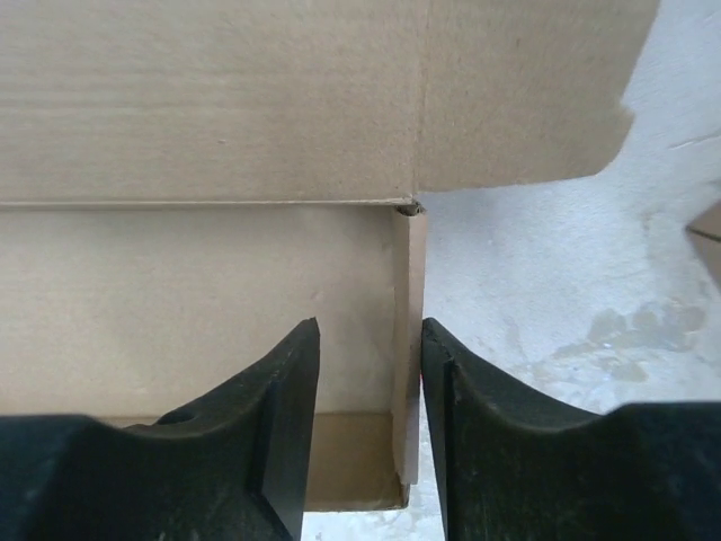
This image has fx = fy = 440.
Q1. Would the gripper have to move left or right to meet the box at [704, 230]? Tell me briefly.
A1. Looks like right.

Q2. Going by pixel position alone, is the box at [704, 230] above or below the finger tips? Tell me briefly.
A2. In the image, the box at [704, 230] is above the finger tips.

